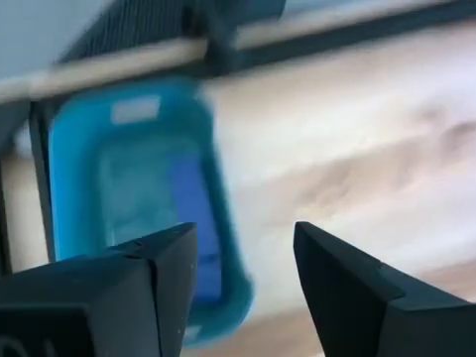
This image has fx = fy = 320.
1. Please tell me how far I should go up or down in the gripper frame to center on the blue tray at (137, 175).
Down 24 mm.
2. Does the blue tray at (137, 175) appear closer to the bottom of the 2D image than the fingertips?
No.
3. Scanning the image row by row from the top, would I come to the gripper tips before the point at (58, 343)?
Yes.
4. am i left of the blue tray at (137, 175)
No.
